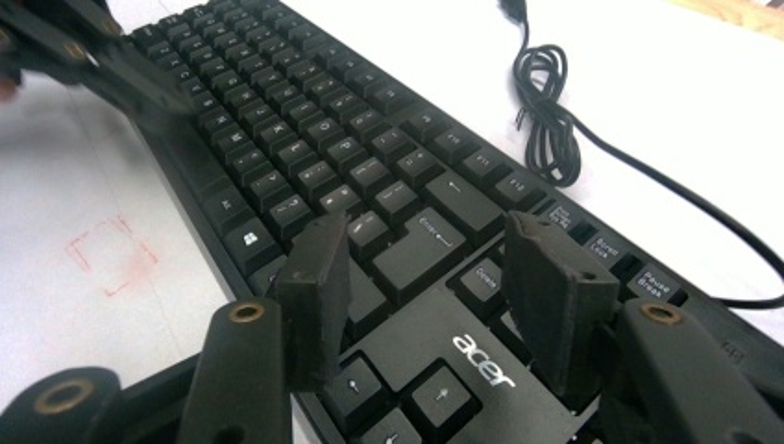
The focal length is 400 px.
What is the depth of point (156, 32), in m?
0.274
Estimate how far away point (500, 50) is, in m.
0.270
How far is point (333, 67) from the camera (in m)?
0.230
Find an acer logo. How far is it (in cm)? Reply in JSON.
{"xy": [490, 372], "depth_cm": 12.4}
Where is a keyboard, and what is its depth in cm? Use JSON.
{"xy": [317, 141], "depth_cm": 18.9}
